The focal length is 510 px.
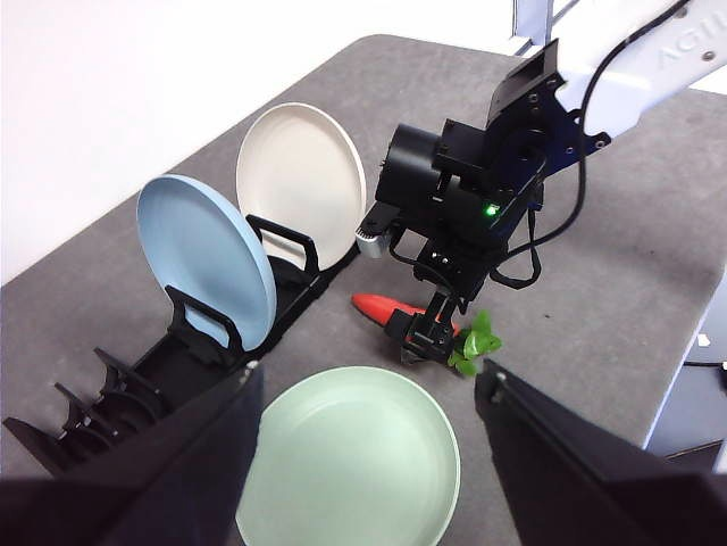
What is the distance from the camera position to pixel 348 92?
95.9cm

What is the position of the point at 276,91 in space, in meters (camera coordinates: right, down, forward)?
(-0.186, -0.356, 1.009)

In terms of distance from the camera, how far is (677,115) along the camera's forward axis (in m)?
0.755

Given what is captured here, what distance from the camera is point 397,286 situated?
0.622 meters

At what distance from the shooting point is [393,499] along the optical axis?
1.477 feet

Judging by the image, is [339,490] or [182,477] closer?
[182,477]

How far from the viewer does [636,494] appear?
2.75 inches

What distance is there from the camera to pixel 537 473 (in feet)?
0.325

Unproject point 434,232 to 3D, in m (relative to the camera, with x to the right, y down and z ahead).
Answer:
(0.050, -0.033, 0.411)

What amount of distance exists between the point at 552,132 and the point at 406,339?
0.773 ft

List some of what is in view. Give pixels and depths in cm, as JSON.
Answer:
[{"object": "blue plate", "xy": [206, 256], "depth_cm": 56.8}, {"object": "plate rack", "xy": [172, 364], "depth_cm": 58.8}, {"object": "carrot", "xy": [381, 308], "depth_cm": 57.6}, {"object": "beige plate", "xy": [298, 183], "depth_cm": 64.6}, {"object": "green plate", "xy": [353, 456], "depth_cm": 48.1}]

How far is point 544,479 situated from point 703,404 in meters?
1.368

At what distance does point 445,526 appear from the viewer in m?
0.421

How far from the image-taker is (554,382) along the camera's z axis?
19.87 inches

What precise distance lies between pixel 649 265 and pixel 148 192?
551 mm

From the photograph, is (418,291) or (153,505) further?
(418,291)

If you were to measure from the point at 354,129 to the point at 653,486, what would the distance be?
0.852 m

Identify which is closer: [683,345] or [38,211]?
[683,345]
